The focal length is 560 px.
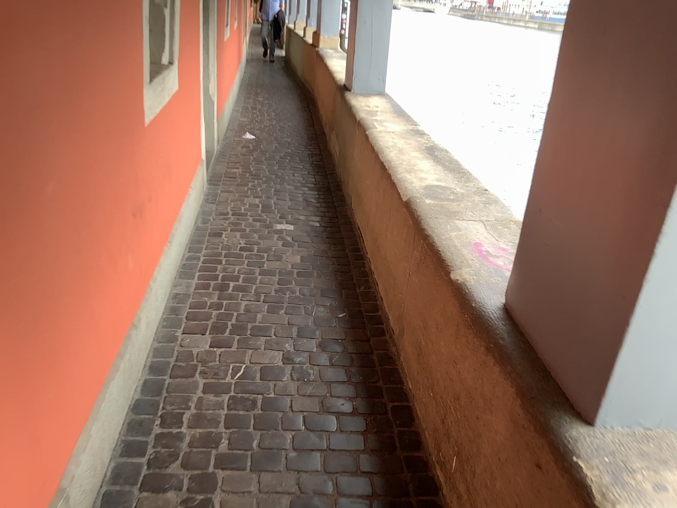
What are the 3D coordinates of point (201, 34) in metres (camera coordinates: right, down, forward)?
(-0.80, -1.33, 3.40)

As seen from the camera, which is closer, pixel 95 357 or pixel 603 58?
pixel 603 58

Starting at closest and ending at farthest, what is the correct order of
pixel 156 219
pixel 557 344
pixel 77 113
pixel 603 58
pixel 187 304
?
pixel 603 58
pixel 557 344
pixel 77 113
pixel 156 219
pixel 187 304

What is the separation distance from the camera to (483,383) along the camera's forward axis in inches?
54.8

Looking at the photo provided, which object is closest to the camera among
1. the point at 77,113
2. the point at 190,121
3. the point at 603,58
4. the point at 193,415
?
the point at 603,58

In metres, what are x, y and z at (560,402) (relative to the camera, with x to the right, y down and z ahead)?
(0.47, 0.31, 1.17)

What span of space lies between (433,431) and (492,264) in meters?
0.56

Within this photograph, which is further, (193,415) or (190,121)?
(190,121)

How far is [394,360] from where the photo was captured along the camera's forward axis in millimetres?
2293

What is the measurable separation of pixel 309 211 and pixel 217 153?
1.47 metres

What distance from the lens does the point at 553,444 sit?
3.51 ft

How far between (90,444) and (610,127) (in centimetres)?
144

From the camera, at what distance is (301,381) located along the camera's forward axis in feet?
6.93

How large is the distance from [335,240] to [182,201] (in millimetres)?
959

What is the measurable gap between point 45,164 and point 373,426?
132 cm

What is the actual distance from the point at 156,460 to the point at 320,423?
1.76 ft

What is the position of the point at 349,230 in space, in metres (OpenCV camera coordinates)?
(0.10, -0.15, 3.59)

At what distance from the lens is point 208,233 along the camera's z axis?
3.37 metres

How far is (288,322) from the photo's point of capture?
8.21 ft

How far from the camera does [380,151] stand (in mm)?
3033

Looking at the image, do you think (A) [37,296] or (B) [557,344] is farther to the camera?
(B) [557,344]

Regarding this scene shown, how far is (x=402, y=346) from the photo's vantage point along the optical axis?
2250 millimetres

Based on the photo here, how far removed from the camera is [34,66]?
3.48 feet
